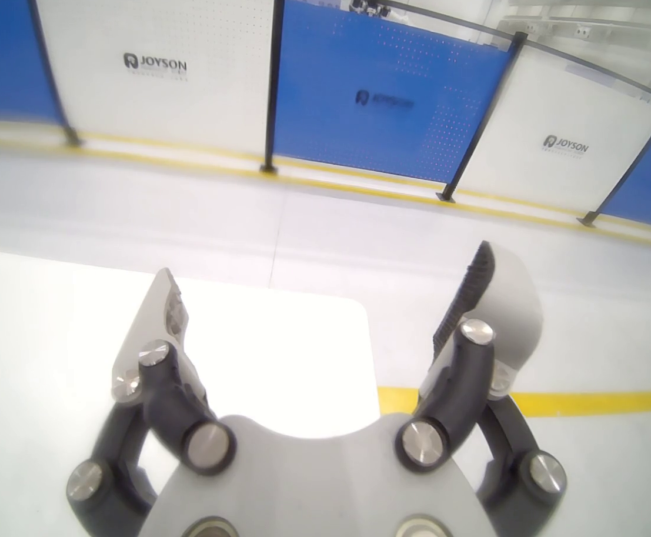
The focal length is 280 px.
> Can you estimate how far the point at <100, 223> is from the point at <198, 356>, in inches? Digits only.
57.1
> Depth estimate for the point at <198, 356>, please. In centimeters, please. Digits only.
38.6
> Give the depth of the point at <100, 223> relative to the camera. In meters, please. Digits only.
1.401
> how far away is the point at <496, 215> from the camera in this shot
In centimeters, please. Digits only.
213.0
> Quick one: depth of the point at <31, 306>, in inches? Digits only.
15.3
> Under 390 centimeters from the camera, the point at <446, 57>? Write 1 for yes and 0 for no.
1
